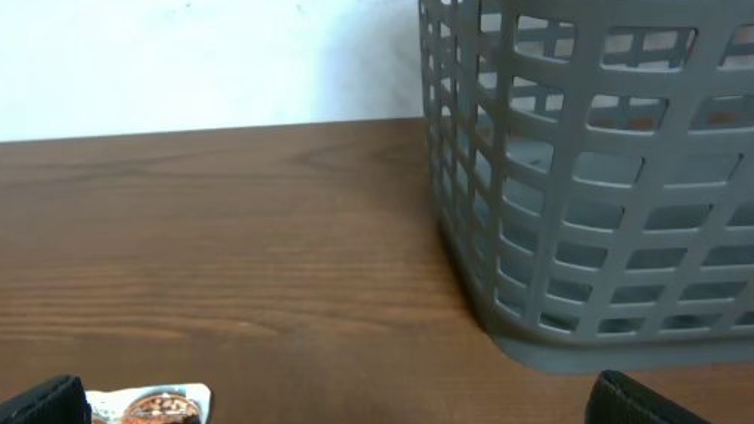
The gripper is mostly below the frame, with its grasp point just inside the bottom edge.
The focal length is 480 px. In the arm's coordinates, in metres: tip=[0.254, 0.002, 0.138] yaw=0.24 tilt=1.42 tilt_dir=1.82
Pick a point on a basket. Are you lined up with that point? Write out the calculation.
Basket: pixel (602, 70)
Going straight down, the gripper lands: below the picture
Offset right in the picture ≈ 0.101 m
Offset up in the picture ≈ 0.104 m
Picture right, in the arm's axes = (cos(yaw), sin(yaw)) = (cos(0.24), sin(0.24)) = (0.971, 0.238)
Picture up, in the arm's axes = (-sin(yaw), cos(yaw)) = (-0.238, 0.971)
Move = offset right × picture right + offset up × picture up = 0.101 × (0.971, 0.238) + 0.104 × (-0.238, 0.971) = (0.073, 0.125) m
Goal = tip + move = (0.254, 0.002) + (0.073, 0.125) = (0.327, 0.127) m
Length of the move = √(0.073² + 0.125²) = 0.145 m
Lined up (within 0.02 m)? 0.145 ≥ 0.02, so no
